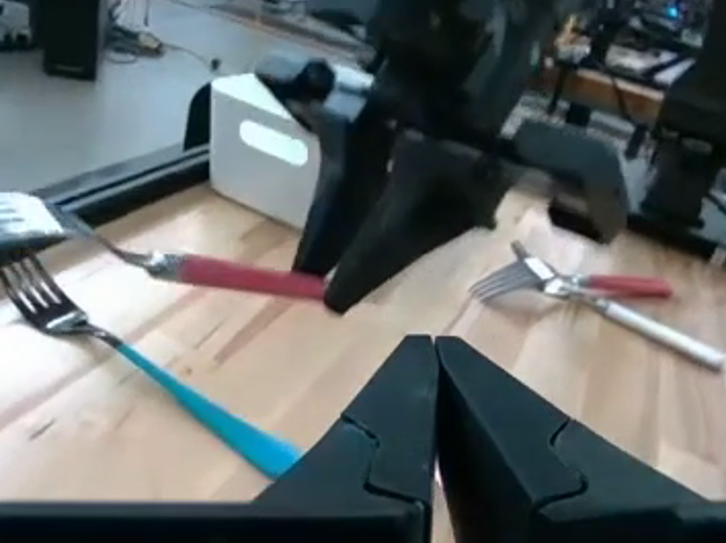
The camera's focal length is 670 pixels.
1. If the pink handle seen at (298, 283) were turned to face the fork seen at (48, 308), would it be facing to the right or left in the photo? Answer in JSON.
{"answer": "left"}
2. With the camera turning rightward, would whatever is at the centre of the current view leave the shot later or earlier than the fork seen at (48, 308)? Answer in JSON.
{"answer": "later"}
